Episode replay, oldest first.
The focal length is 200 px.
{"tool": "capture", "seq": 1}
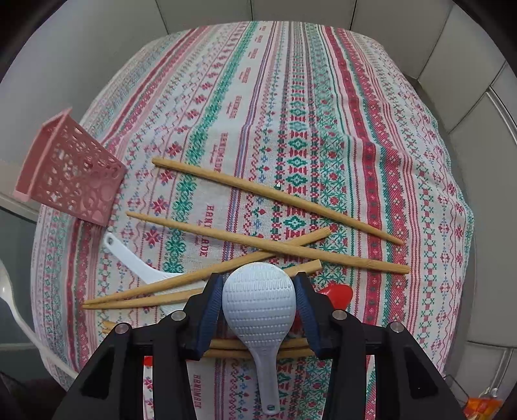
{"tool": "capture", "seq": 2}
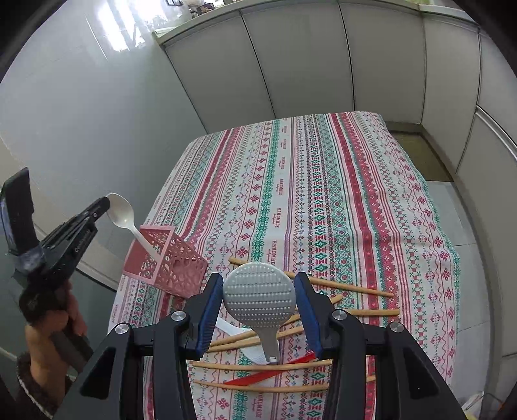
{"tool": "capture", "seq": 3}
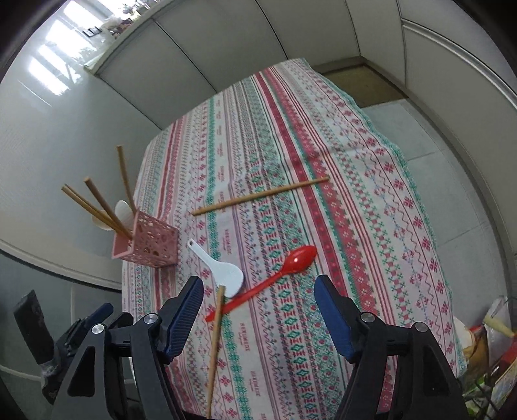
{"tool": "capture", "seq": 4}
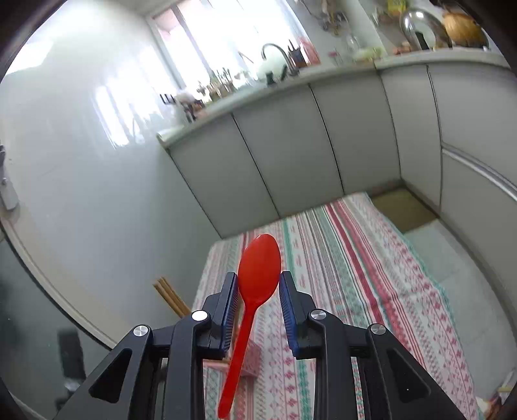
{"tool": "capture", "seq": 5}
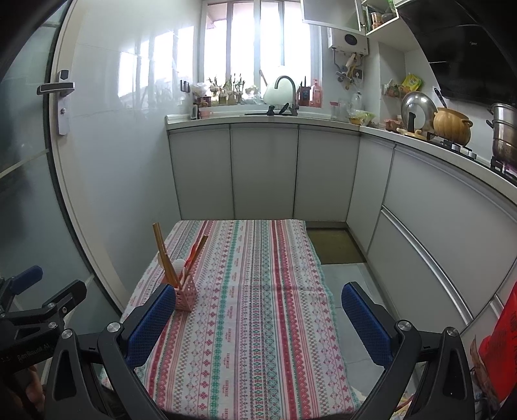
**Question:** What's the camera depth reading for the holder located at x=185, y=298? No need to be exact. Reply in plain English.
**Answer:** Roughly 46 centimetres from the viewpoint.

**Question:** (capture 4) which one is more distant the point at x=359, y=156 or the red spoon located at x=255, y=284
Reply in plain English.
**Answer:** It would be the point at x=359, y=156.

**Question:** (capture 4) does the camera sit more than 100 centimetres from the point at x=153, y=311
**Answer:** no

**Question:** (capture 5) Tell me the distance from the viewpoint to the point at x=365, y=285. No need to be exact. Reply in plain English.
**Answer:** I'd say 96 centimetres.

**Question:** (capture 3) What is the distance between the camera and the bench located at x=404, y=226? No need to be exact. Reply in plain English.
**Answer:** Approximately 20 centimetres.

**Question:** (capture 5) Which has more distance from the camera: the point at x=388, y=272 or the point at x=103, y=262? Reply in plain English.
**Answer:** The point at x=388, y=272 is deeper.

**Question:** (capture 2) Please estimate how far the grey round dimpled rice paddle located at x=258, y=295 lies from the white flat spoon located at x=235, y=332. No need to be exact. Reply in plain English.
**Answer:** I get 17 centimetres.

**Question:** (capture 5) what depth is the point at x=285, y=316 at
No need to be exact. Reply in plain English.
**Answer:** About 50 centimetres.

